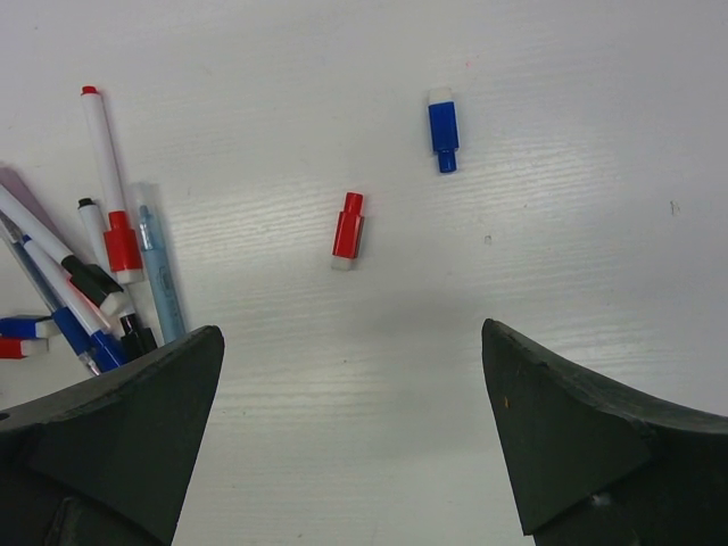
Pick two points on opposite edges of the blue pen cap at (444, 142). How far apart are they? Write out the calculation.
Real span ≈ 4.3 cm
Opposite edges: (439, 89), (448, 172)
Apparent span = √((448 - 439)² + (172 - 89)²) = 83 px
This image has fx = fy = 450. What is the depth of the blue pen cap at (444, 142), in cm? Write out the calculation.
Depth = focal length × real span / apparent span = 450 × 4.3 / 83 = 23.3 cm
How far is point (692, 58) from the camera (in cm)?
21.4
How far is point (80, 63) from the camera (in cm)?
25.0
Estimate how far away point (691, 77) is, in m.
0.215
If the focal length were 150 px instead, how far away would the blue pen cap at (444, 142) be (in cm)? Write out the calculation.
Depth = focal length × real span / apparent span = 150 × 4.3 / 83 = 7.8 cm
